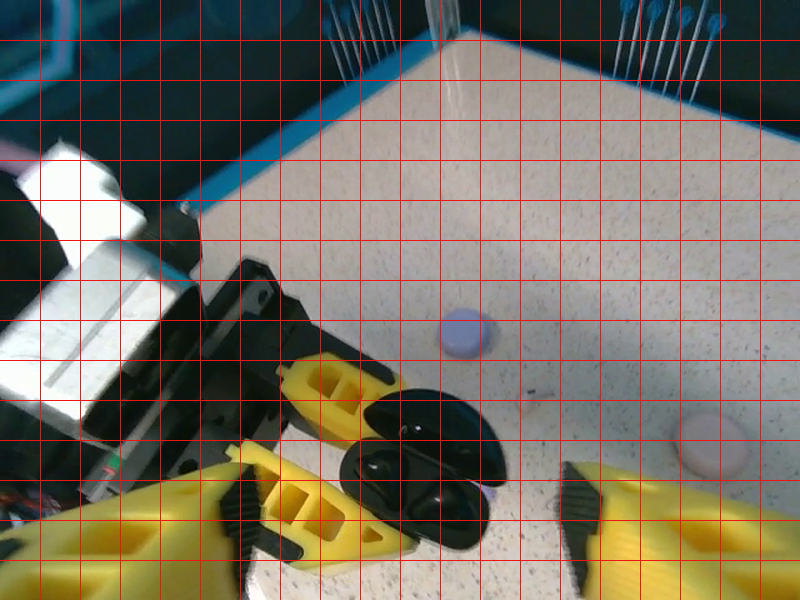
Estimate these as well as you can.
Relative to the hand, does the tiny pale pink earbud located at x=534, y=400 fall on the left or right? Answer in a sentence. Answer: The lateral correction needed for the tiny pale pink earbud located at x=534, y=400 is to the right.
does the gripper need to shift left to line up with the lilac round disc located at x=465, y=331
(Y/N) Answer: N
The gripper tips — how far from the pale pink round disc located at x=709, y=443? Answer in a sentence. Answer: From the end effector fingertips to the pale pink round disc located at x=709, y=443 it is 36 cm.
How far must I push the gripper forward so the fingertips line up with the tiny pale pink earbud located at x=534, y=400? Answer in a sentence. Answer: The along-axis distance from the fingertips to the tiny pale pink earbud located at x=534, y=400 works out to 28 cm.
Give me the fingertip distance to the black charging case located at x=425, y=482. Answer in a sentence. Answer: The black charging case located at x=425, y=482 is located 6 cm from the end effector's fingertips.
